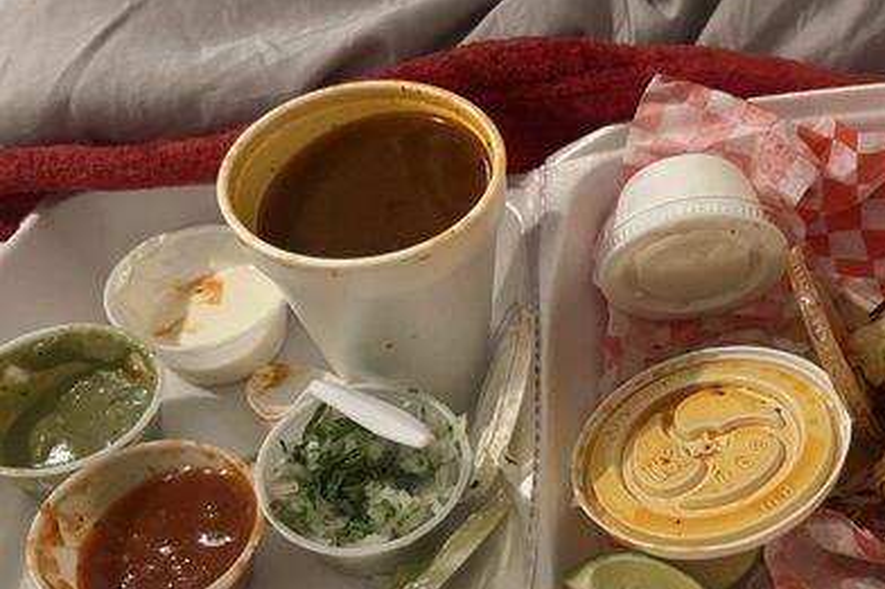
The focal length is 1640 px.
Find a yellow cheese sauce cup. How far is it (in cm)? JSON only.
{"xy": [712, 452], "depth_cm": 49.2}
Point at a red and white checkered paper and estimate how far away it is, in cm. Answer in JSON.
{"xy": [831, 572], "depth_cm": 48.9}
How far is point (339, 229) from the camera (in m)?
0.485
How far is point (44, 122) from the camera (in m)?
0.604
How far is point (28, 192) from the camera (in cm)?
59.1
